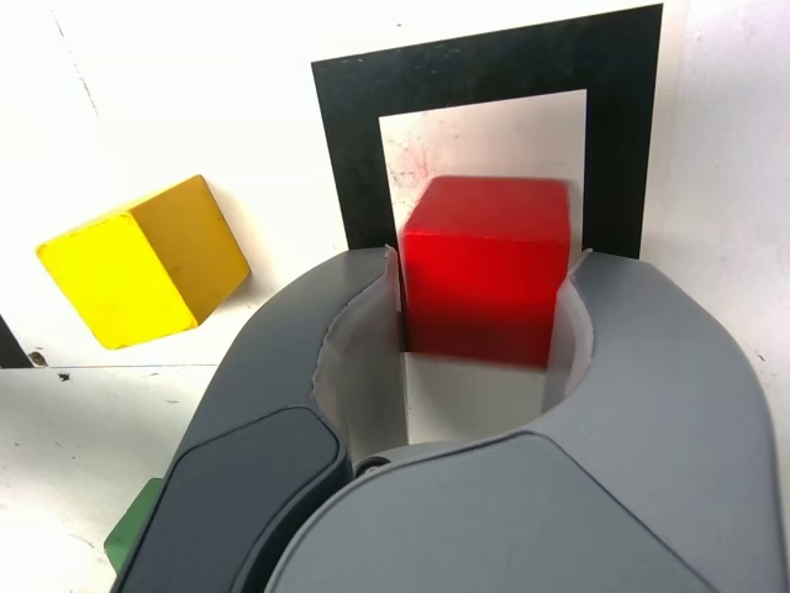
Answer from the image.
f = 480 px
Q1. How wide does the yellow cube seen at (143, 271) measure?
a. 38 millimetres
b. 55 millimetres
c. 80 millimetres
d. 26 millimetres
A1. b.

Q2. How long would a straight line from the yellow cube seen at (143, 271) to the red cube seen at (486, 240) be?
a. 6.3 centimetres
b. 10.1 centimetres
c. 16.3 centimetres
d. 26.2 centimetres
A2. b.

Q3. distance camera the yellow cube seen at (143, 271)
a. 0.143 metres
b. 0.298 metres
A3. a.

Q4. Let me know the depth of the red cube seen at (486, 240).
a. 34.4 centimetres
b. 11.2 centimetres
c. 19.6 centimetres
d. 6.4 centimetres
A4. b.

